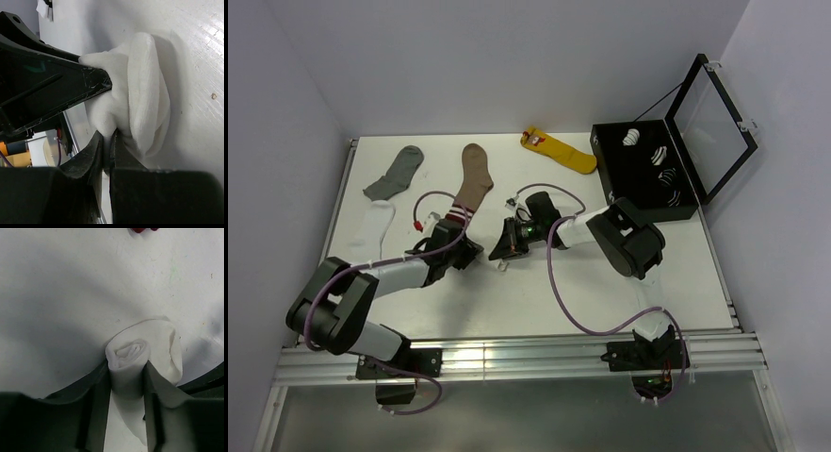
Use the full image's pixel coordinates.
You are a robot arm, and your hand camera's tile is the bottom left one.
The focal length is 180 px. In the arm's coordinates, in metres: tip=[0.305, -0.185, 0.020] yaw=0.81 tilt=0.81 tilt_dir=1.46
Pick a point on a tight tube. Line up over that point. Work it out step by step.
Tight tube: at (128, 360)
Spot straight below the gripper: (118, 356)
Error right in the picture ≈ -0.008 m (measured in the arm's xy plane; from this camera angle, the point appears right of the landing spot)
Error up in the picture ≈ 0.012 m (measured in the arm's xy plane; from this camera angle, the point appears below the landing spot)
Picture right, in the arm's axes = (cos(yaw), sin(yaw)) = (cos(0.81), sin(0.81)) = (0.689, 0.724)
Picture up, in the arm's axes = (-sin(yaw), cos(yaw)) = (-0.724, 0.689)
Move = error right × picture right + error up × picture up = -0.008 × (0.689, 0.724) + 0.012 × (-0.724, 0.689) = (-0.014, 0.002) m
Target = tip + move = (0.305, -0.185) + (-0.014, 0.002) = (0.291, -0.183) m
Length of the move = √((-0.014)² + 0.002²) = 0.014 m
Already lined up (within 0.02 m)? 0.014 < 0.02, so yes
